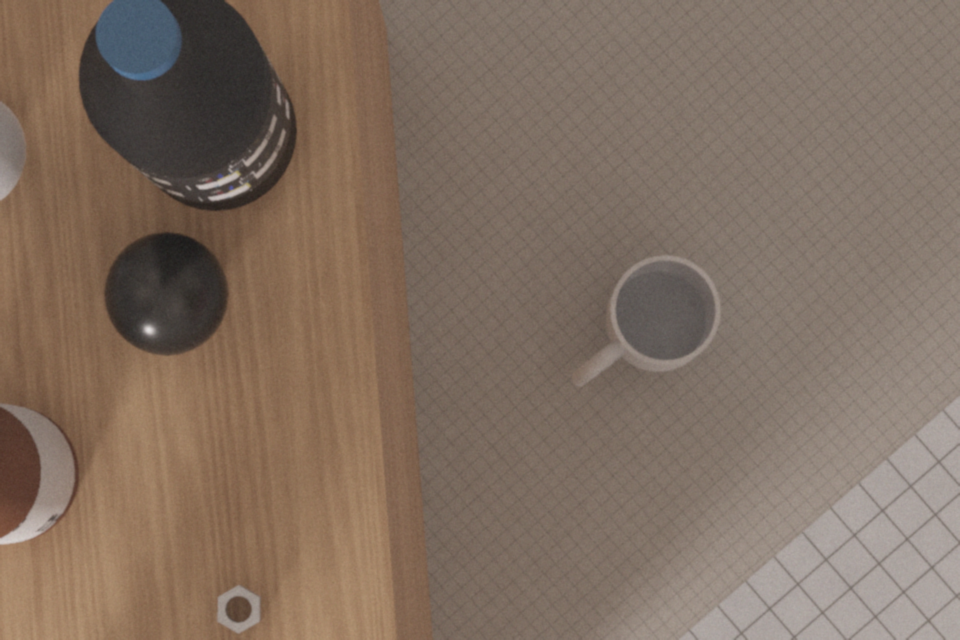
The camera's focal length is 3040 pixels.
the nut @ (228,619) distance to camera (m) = 1.4
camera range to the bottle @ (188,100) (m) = 1.2
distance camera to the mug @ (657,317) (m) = 2.0
